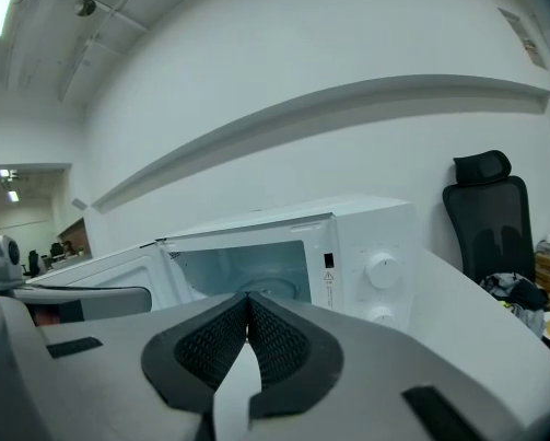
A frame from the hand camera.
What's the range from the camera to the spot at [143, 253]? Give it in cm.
25.8 cm

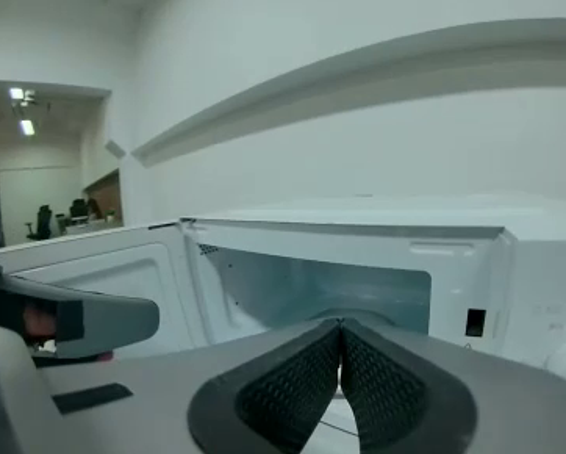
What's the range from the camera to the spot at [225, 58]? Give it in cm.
103.6 cm

